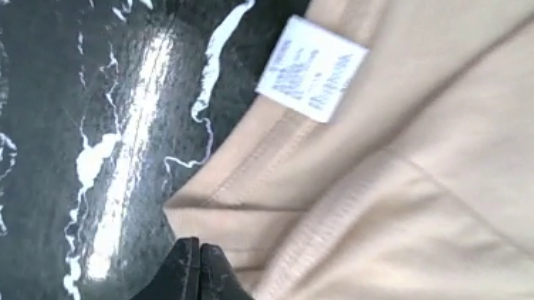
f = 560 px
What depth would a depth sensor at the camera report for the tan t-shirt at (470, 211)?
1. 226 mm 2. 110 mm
1
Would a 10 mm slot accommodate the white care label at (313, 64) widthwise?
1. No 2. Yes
1
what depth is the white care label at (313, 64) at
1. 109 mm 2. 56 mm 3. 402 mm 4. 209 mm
4
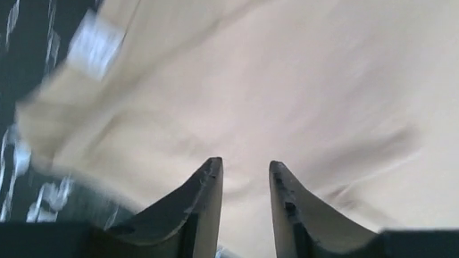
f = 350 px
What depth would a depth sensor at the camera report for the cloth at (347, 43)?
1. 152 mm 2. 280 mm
2
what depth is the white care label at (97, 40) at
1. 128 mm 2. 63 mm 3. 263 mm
3
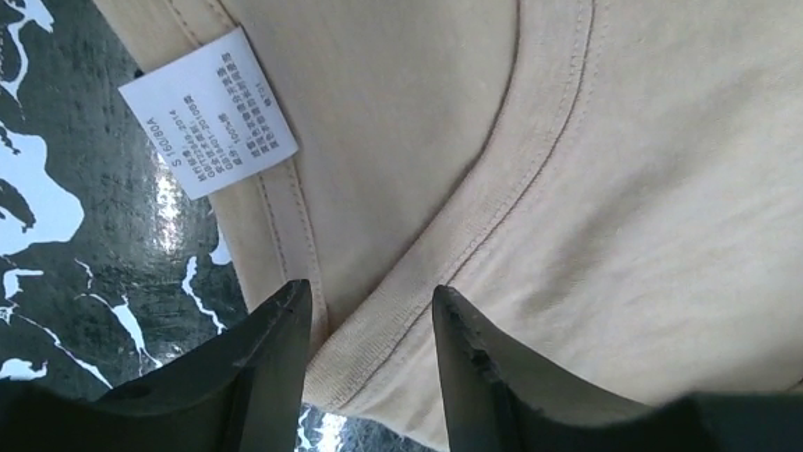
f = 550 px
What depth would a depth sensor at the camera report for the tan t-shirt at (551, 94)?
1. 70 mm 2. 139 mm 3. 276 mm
2
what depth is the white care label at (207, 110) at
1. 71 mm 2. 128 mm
2
